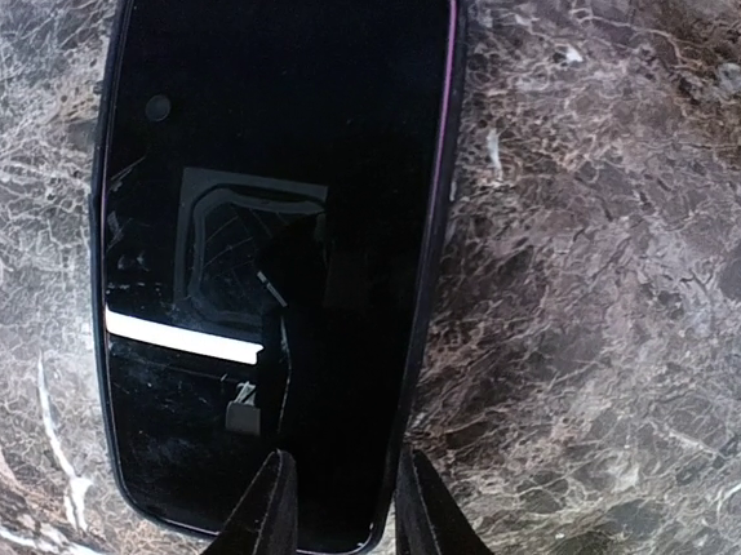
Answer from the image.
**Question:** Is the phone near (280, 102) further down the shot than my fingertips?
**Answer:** Nope.

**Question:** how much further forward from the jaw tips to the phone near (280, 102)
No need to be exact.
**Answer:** About 1 inch.

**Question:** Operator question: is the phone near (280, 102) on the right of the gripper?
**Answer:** Nope.

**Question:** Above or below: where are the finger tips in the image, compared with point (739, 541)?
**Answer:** In the image, the finger tips are above point (739, 541).

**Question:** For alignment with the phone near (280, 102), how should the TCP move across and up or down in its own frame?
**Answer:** Shift 1.3 cm to the left and 7.6 cm up.

